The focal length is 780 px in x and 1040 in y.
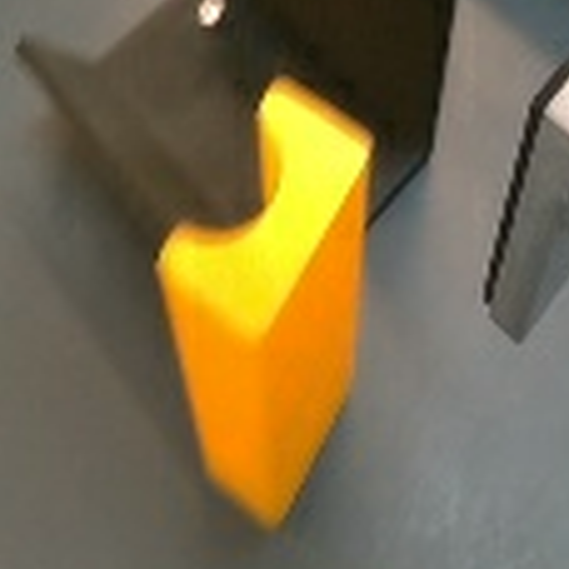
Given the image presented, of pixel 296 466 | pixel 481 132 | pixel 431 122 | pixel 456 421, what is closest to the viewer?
pixel 296 466

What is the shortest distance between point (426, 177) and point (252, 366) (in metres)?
0.148

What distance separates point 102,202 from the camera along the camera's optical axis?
0.302 meters

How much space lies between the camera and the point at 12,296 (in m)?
0.288

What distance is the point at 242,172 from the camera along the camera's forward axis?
0.977 feet

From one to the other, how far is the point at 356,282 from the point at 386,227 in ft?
0.262

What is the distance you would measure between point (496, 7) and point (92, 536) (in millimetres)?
233

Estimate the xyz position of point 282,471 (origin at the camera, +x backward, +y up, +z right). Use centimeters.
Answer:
(-22.8, -4.1, -0.1)

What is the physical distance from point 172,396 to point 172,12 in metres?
0.130

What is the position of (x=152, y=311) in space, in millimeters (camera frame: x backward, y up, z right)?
(-283, -7, -48)

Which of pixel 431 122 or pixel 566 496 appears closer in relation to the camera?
pixel 566 496

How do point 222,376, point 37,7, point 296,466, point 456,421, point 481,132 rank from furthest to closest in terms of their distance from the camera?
point 37,7 → point 481,132 → point 456,421 → point 296,466 → point 222,376

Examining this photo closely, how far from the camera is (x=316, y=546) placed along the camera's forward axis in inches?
9.84

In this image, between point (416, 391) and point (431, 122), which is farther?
point (431, 122)

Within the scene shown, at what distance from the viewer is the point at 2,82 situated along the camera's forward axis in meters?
0.327

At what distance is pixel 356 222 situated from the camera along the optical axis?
197 mm

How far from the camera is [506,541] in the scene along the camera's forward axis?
0.249m

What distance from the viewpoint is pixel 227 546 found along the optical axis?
9.88 inches

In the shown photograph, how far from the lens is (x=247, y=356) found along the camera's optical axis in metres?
0.175

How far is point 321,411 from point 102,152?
0.328 ft

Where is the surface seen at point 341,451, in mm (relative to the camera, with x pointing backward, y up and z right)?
(-262, -42, 19)

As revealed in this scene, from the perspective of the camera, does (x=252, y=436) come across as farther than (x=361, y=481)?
No

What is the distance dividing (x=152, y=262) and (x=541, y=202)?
19.4 cm
